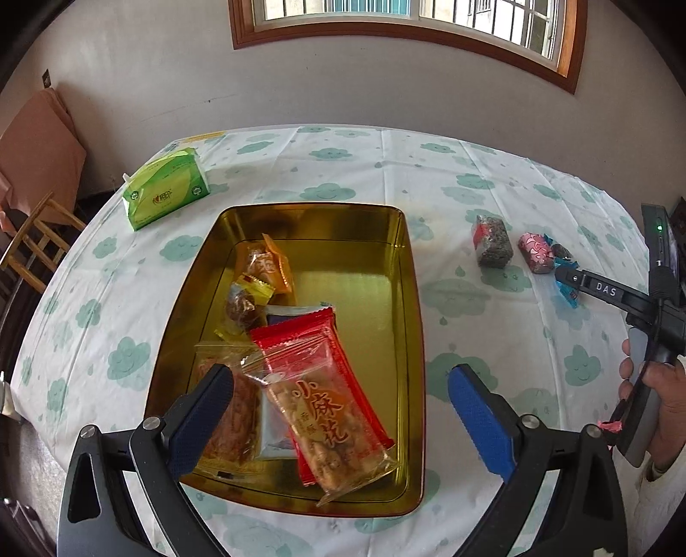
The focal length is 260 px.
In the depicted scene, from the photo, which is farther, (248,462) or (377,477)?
(248,462)

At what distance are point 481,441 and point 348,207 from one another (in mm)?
209

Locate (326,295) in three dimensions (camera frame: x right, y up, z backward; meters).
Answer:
(-0.013, -0.004, -0.239)

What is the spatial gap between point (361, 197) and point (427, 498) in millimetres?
325

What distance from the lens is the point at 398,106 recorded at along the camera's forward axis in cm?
90.6

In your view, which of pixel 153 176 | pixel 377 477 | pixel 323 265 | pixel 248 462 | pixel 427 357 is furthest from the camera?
pixel 153 176

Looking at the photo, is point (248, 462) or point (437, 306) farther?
point (437, 306)

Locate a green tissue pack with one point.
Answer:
(165,193)

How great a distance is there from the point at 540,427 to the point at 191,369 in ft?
0.75

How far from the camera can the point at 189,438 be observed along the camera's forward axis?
0.211 ft

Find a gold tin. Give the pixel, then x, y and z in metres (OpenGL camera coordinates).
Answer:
(365, 274), at (0.023, 0.016, -0.251)

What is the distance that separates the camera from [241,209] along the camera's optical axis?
9.29 inches

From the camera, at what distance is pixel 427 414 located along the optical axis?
174 mm

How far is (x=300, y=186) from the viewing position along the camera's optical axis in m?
0.34

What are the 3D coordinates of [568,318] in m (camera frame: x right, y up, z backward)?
(0.253, -0.031, -0.213)

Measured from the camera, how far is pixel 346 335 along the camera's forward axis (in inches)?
8.52

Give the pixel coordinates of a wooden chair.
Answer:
[49,234]

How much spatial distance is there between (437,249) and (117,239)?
18.05 inches

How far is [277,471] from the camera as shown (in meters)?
0.15

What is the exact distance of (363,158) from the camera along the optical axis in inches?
15.06
